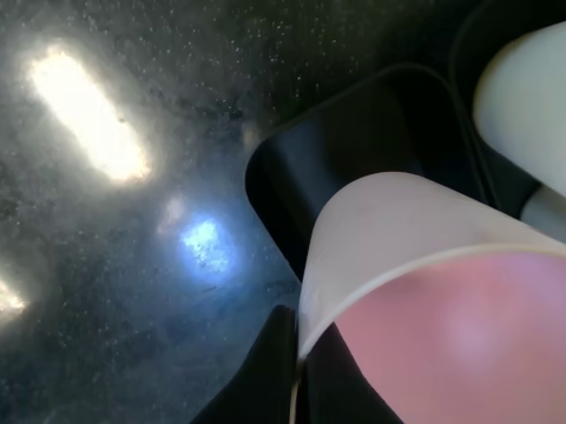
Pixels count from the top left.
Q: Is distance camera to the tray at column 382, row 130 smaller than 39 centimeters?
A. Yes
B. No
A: A
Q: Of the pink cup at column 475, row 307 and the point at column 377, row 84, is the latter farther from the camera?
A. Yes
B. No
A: A
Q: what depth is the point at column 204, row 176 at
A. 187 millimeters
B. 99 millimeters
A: A
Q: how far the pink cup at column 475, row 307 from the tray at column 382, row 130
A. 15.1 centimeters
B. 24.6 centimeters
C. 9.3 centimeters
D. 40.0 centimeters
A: C
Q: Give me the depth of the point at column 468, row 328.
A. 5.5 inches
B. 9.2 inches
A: A
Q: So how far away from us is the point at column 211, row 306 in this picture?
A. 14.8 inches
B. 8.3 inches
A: B
